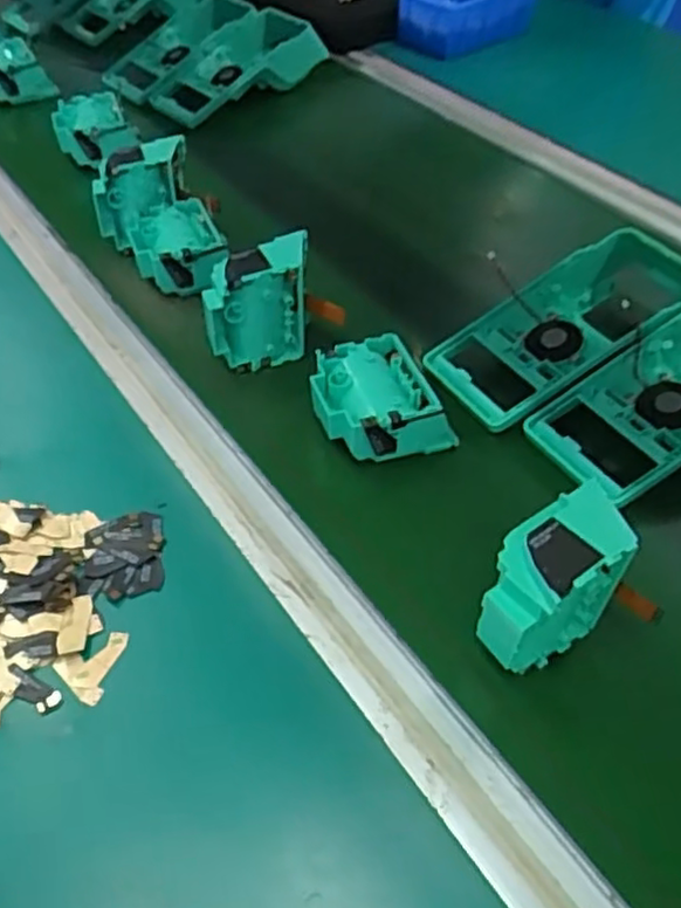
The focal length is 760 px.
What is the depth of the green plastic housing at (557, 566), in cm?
36.8
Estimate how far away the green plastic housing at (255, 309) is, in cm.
52.2
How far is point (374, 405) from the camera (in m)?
0.456
